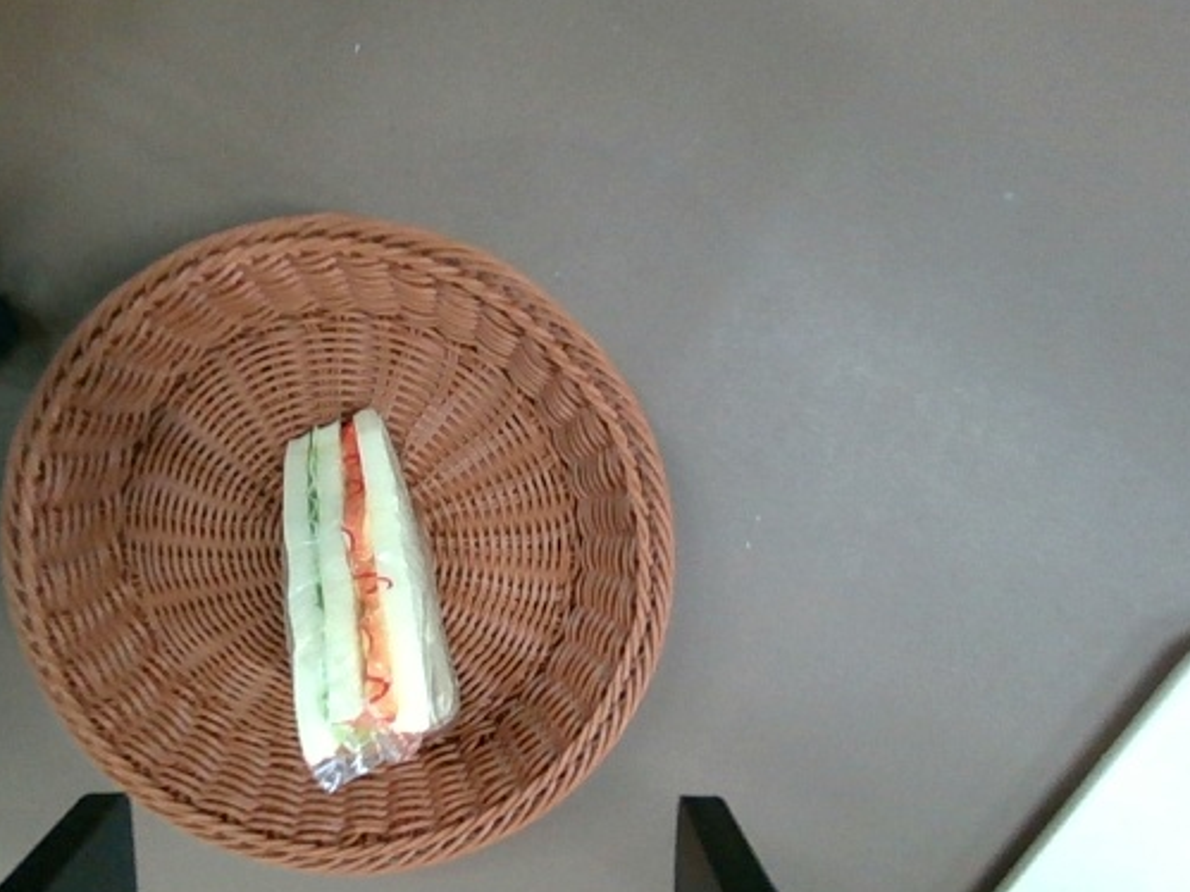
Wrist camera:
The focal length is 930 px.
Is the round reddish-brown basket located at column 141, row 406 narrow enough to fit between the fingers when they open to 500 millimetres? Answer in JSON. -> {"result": true}
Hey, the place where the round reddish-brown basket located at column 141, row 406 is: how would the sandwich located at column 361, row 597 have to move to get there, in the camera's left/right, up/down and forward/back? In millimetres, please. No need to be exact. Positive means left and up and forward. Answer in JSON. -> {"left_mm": 109, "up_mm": 81, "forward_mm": 63}
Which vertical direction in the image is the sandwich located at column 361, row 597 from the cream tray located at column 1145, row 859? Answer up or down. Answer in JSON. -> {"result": "up"}
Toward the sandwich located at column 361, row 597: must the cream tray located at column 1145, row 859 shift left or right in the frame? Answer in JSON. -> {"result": "left"}
